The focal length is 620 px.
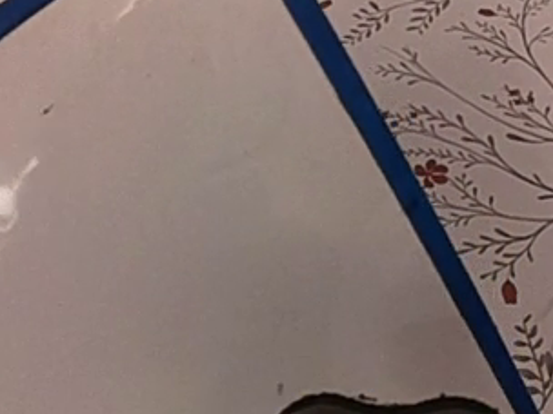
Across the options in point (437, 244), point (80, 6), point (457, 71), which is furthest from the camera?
point (457, 71)

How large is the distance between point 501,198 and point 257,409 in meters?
0.166

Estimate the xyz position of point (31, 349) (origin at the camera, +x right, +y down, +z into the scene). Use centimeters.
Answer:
(-5.1, 2.8, 11.8)

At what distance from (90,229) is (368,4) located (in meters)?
0.250

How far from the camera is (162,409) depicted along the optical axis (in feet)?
0.413

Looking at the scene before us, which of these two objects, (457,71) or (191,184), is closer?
(191,184)

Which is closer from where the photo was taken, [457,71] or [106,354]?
[106,354]

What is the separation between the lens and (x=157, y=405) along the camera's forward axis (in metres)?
0.125

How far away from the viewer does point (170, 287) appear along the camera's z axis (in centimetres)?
11.9

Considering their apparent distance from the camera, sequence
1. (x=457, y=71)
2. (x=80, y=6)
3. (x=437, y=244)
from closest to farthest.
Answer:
1. (x=80, y=6)
2. (x=437, y=244)
3. (x=457, y=71)

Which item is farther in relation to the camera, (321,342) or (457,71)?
(457,71)

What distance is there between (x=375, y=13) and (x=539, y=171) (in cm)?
12.5

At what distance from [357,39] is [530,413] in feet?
0.722

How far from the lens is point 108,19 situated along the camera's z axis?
0.104 m

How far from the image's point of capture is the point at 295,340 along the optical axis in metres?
0.125

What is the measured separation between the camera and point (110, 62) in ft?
0.346

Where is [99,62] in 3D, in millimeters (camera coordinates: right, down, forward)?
(-32, -26, 105)

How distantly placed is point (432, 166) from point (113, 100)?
0.187 m

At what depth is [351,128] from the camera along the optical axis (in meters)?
0.115

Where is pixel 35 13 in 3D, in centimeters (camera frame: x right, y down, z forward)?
(-4.4, -3.5, 10.3)

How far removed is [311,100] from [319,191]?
0.057ft

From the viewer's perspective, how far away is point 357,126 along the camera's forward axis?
0.380ft

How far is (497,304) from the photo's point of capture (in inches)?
9.12
